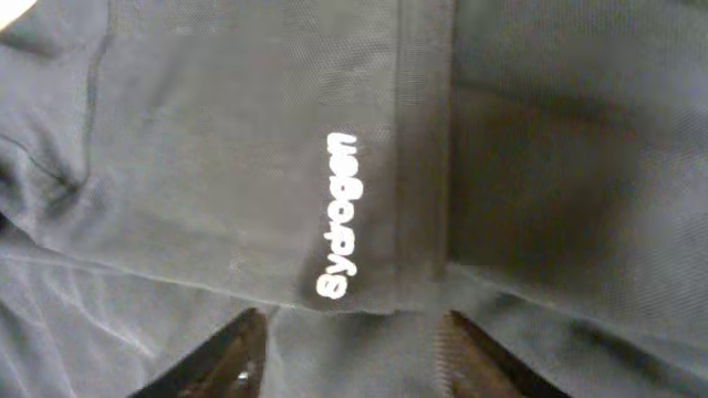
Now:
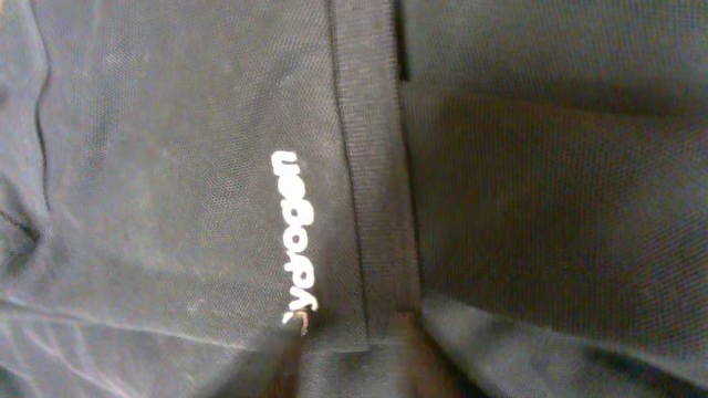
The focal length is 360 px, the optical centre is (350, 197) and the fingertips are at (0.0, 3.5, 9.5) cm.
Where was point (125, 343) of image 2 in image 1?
[148, 295]
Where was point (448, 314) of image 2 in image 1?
[461, 286]
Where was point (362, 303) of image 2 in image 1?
[395, 272]
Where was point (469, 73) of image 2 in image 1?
[511, 86]
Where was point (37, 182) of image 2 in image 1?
[79, 138]
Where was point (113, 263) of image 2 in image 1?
[153, 219]
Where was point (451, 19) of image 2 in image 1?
[499, 37]
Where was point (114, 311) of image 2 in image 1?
[149, 263]
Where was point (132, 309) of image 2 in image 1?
[169, 263]
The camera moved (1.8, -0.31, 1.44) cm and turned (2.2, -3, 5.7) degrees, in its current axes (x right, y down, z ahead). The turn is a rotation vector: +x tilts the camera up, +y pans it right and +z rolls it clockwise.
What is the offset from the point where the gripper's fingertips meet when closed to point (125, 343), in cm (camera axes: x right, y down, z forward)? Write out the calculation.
Match in image 1: (148, 295)
Lens distortion: small
Without the rotation = (148, 295) rotated by (-2.2, 3, -5.7) degrees = (181, 326)
Disparity in x = 181 - 125 = 56 px
Pixels from centre = 181 - 350 = -169 px
Depth = (focal length * move right - pixels from centre * move ahead) / disparity = (360 * 1.8 - (-169) * 1.44) / 56 = (648 - (-243.36)) / 56 = 891.36 / 56 = 15.9 cm
Right of the camera ~ -10.1 cm
Down from the camera ~ 6.5 cm
Offset = (right, down, depth) - fingertips = (-10.1, 6.5, 15.9) - (0.0, 3.5, 9.5) = (-10.1, 3.0, 6.4) cm
Is that point where the fingertips would close? no
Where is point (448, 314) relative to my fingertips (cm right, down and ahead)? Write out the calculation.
Match in image 1: (461, 286)
Lens distortion: small
Without the rotation = (461, 286) rotated by (-2.2, 3, -5.7) degrees = (492, 290)
Disparity in x = 492 - 448 = 44 px
Pixels from centre = 492 - 350 = 142 px
Depth = (focal length * move right - pixels from centre * move ahead) / disparity = (360 * 1.8 - 142 * 1.44) / 44 = (648 - 204.48) / 44 = 443.52 / 44 = 10.1 cm
Right of the camera = (x - centre x) * depth / focal length = (448 - 350) * 10.1 / 360 = 2.7 cm
Down from the camera = (y - centre y) * depth / focal length = (314 - 197) * 10.1 / 360 = 3.3 cm
Offset = (right, down, depth) - fingertips = (2.7, 3.3, 10.1) - (0.0, 3.5, 9.5) = (2.7, -0.2, 0.6) cm
Is that point where the fingertips would close? maybe
